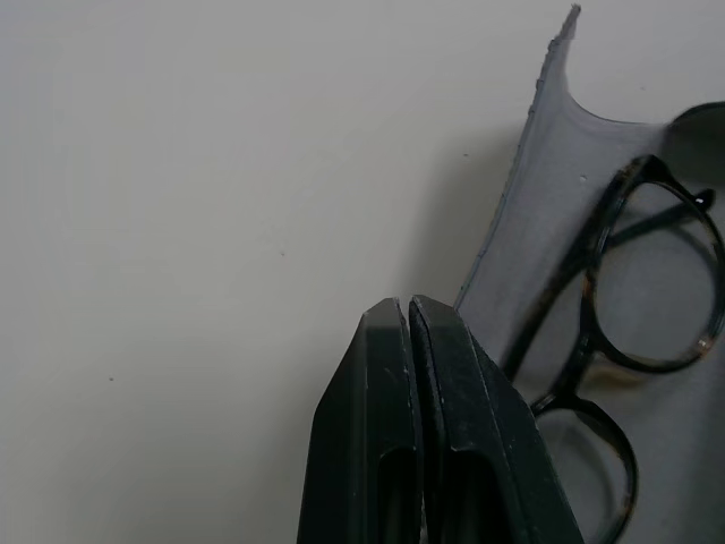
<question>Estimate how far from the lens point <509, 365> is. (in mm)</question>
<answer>It's roughly 126 mm from the lens.</answer>
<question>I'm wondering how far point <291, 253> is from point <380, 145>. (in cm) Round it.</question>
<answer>Roughly 5 cm in a straight line.</answer>
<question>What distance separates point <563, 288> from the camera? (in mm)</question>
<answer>The depth is 130 mm.</answer>
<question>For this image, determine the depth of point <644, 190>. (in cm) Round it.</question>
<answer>13 cm or so.</answer>
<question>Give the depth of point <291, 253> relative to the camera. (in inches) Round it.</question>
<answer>Close to 6 in.</answer>
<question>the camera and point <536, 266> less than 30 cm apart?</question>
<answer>Yes</answer>
